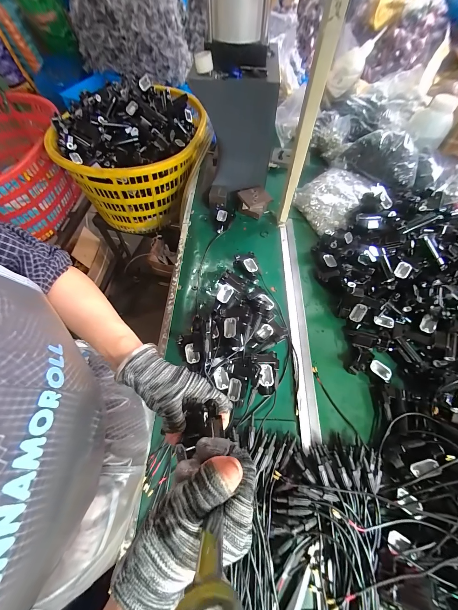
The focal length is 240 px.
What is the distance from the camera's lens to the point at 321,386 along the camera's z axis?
1.585ft

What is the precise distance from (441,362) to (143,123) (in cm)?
106.2

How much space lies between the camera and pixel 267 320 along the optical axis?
0.508 m

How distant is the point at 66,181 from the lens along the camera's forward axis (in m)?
1.022

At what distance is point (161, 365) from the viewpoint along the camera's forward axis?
0.256 meters

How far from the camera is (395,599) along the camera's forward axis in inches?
12.33

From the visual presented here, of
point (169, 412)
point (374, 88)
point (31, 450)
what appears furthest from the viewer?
point (374, 88)

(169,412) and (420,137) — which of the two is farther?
(420,137)

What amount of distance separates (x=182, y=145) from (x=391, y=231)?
0.735 m

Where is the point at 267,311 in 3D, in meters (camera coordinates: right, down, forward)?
(0.084, 0.013, 0.517)

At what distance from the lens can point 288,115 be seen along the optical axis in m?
0.859

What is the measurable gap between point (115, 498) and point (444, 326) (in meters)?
0.634

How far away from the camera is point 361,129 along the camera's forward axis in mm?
859

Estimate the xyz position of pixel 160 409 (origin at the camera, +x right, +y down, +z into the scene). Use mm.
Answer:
(-67, 102, 232)

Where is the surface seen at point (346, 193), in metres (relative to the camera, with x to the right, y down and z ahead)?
(0.346, -0.329, 0.698)

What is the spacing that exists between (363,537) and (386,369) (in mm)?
271

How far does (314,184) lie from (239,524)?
2.715 ft

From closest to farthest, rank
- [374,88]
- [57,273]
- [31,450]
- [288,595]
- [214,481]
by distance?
[214,481], [31,450], [57,273], [288,595], [374,88]

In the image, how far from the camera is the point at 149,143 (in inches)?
31.38

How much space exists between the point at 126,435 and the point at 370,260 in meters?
0.585

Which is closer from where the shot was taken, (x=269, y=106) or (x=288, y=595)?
(x=288, y=595)

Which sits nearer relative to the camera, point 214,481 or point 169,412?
point 214,481

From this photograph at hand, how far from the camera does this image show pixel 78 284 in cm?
30.8
